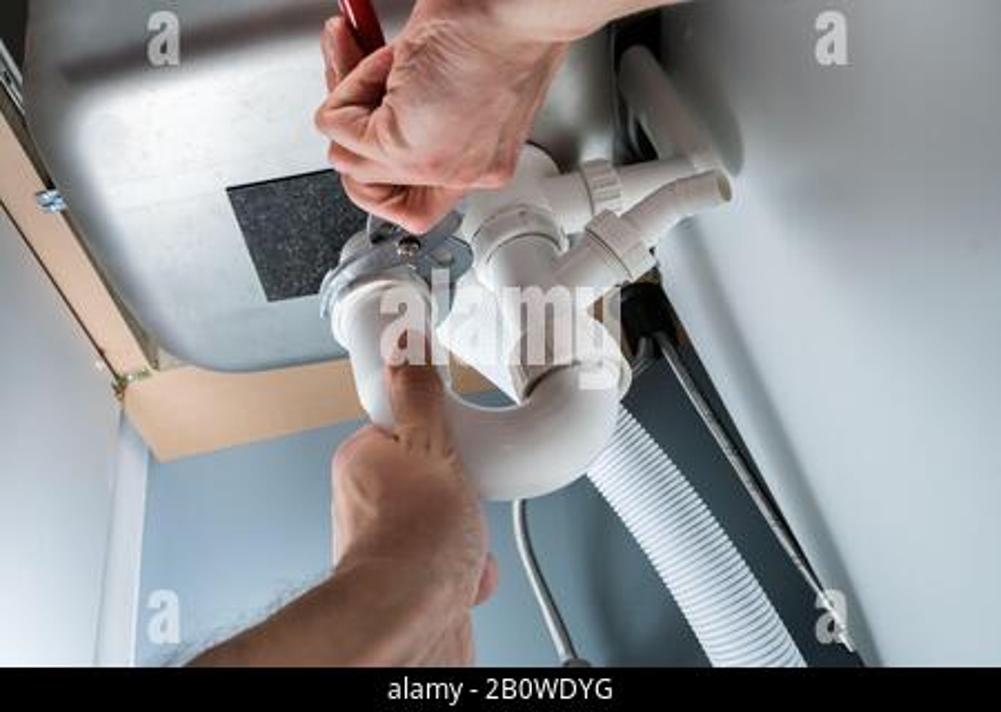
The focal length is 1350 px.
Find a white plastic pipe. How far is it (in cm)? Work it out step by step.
Pixel: (483, 432)
Opposite edges: (332, 323), (595, 457)
Size in pixels = √((595 - 332)² + (457 - 323)²) = 295 px
Real size ≈ 14.2 cm
Distance from the camera = focal length · real size / size in pixels = 1350 · 14.2 / 295 = 65.0 cm
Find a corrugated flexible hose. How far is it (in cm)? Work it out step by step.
Pixel: (692, 552)
Opposite edges: (612, 441), (770, 666)
Size in pixels = √((770 - 612)² + (666 - 441)²) = 275 px
Real size ≈ 15.8 cm
Distance from the camera = focal length · real size / size in pixels = 1350 · 15.8 / 275 = 77.6 cm
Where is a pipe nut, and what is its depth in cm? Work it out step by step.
Pixel: (621, 243)
Opposite edges: (597, 216), (648, 270)
Size in pixels = √((648 - 597)² + (270 - 216)²) = 74 px
Real size ≈ 3.8 cm
Distance from the camera = focal length · real size / size in pixels = 1350 · 3.8 / 74 = 69.3 cm
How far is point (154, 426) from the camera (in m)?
0.99
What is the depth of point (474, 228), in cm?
73.9
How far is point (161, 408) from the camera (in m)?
0.97
